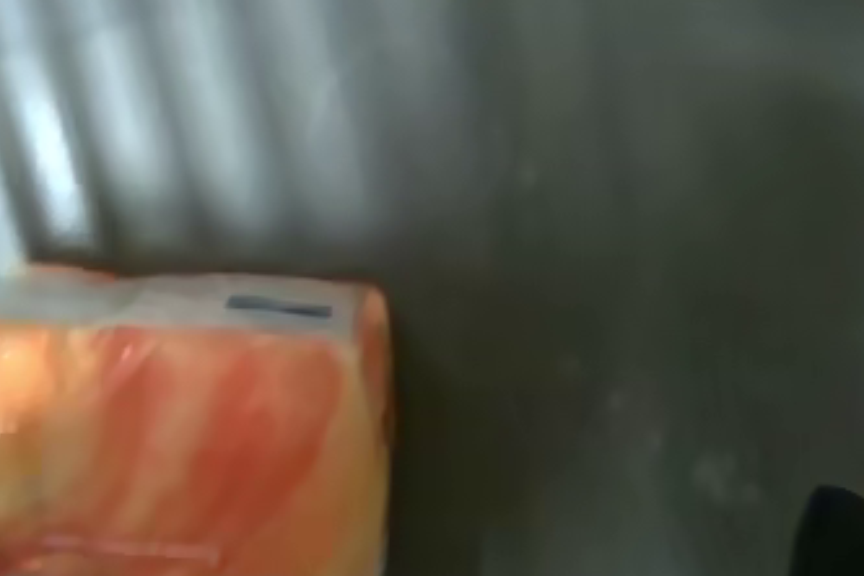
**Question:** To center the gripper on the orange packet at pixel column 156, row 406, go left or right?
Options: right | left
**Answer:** left

